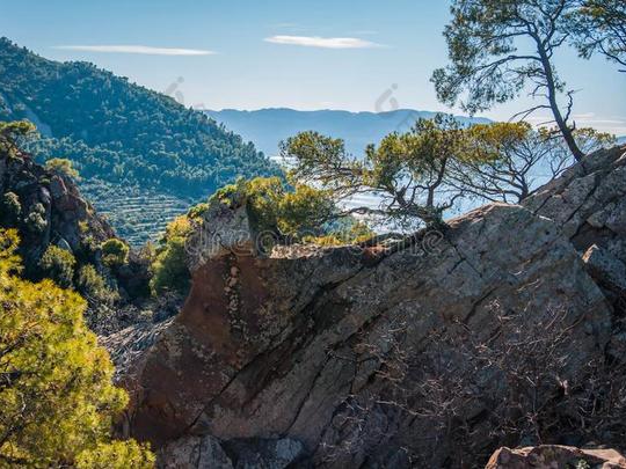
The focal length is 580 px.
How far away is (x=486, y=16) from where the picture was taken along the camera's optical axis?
18727mm

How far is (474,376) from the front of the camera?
12.4 meters

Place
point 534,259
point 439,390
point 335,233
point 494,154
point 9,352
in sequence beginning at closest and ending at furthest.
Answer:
point 9,352
point 439,390
point 534,259
point 335,233
point 494,154

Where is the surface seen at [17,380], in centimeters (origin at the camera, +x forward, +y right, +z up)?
(745, -380, -188)

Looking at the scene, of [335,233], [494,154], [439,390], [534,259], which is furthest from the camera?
[494,154]

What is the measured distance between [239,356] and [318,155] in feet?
22.6

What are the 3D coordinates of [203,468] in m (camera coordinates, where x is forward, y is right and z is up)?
(12.10, -2.29, -4.90)

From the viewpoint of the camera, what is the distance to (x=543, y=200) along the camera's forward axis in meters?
16.3

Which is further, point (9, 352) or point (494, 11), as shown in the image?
point (494, 11)

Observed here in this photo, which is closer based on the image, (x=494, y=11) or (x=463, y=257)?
(x=463, y=257)

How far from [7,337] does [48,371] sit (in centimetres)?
70

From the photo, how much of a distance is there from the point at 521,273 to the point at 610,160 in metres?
5.98

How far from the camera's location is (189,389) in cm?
1272

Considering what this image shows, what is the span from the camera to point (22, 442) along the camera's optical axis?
773 cm

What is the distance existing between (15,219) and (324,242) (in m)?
41.6

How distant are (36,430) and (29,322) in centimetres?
142

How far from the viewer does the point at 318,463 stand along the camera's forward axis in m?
12.2

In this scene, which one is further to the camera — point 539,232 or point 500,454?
point 539,232

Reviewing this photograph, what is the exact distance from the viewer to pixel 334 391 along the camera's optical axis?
12748mm

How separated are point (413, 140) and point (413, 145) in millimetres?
125

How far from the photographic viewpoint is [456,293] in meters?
13.0

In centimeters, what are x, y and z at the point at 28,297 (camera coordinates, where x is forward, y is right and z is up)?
(779, -383, -84)

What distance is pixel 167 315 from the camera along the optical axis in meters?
18.5
